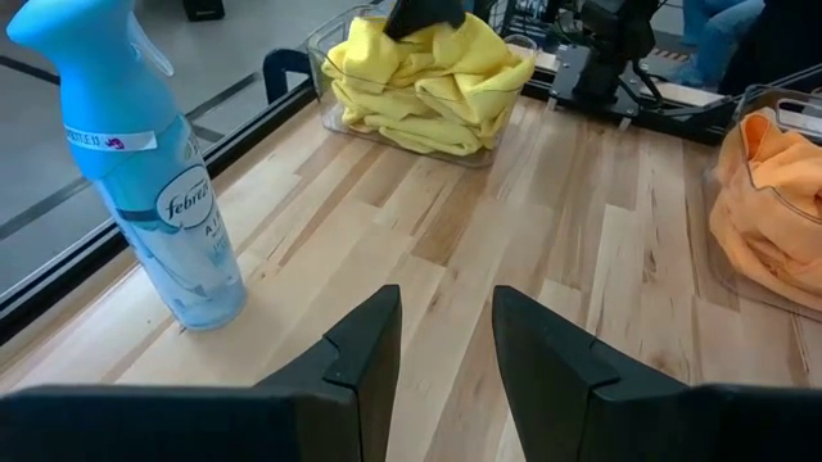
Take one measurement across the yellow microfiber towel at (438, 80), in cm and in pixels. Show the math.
Physical span ≈ 21.2 cm
Endpoints: (338, 45), (512, 107)
Span in the image = √((512 − 338)² + (107 − 45)²) = 185 px
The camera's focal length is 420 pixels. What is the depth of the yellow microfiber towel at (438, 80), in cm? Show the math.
Depth = focal length × physical span / span in the image = 420 × 21.2 / 185 = 48.1 cm
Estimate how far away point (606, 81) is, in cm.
58.2
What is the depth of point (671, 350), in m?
0.349
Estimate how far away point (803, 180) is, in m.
0.346
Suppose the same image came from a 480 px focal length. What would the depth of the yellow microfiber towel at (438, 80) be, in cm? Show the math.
Depth = focal length × physical span / span in the image = 480 × 21.2 / 185 = 55.0 cm
